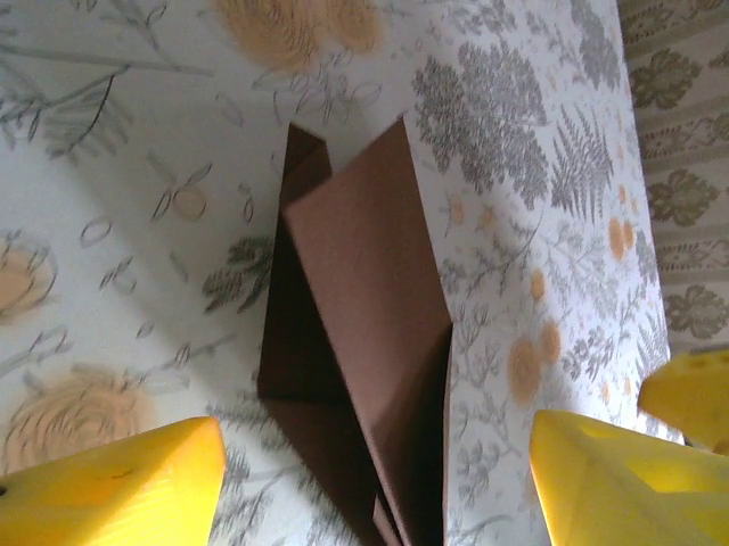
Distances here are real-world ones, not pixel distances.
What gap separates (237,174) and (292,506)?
107mm

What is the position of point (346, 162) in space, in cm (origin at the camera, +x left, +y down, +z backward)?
(0.8, -4.3, -17.1)

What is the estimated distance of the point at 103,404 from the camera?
10.7cm

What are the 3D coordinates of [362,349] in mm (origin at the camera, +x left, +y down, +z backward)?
(2, 21, -123)

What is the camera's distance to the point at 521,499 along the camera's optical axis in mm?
241

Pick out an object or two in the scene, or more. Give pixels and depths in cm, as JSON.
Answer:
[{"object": "paper", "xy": [365, 489], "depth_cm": 16.3}]

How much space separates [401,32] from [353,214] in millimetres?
129

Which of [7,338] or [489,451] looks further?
[489,451]

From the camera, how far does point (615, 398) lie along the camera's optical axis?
36.2cm

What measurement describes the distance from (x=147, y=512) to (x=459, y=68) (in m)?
0.240

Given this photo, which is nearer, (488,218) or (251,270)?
(251,270)

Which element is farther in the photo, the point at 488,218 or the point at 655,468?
the point at 488,218

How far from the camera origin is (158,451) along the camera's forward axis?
7.6cm

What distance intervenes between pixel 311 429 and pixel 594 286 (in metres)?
0.285

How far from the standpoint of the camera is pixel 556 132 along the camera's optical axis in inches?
12.79

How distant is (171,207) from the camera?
123 mm

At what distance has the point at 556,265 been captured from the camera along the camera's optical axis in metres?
0.303

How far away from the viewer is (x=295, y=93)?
15.7 centimetres
